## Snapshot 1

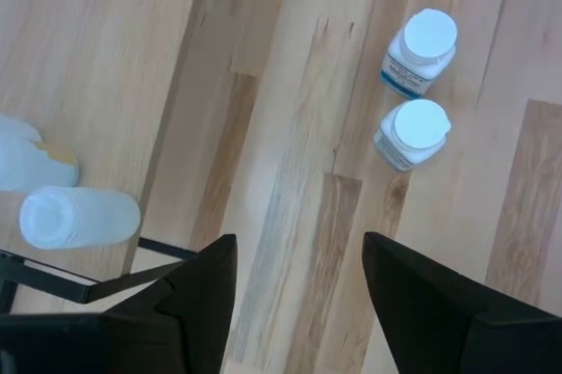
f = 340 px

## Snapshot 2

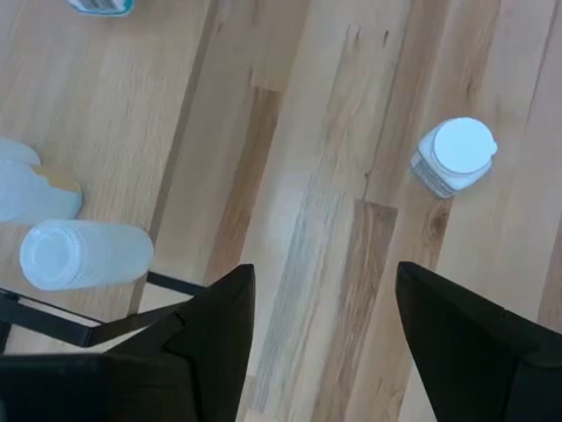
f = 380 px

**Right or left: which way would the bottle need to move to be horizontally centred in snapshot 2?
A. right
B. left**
A

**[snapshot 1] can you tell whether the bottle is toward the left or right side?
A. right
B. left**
A

